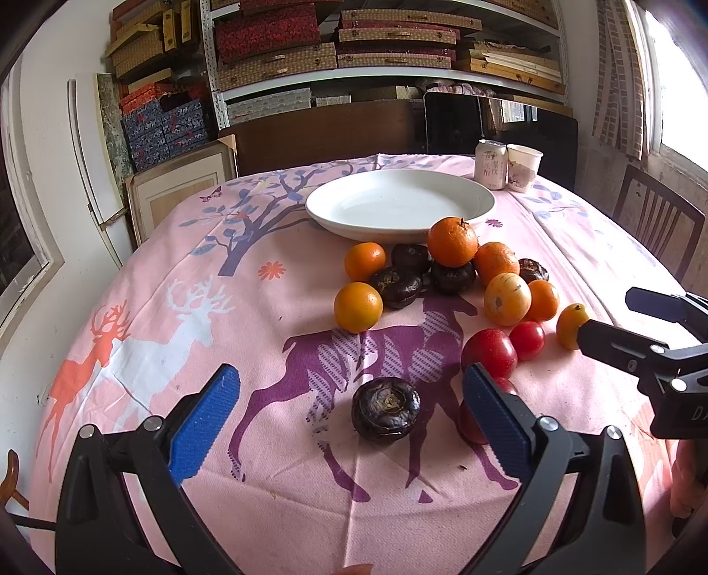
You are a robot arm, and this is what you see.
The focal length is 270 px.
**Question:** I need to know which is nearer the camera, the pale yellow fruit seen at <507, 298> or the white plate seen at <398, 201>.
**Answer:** The pale yellow fruit.

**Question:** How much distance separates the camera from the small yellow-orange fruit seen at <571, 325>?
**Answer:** 0.160m.

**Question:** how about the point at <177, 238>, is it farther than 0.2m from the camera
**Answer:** Yes.

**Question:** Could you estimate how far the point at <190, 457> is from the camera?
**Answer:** 0.063m.

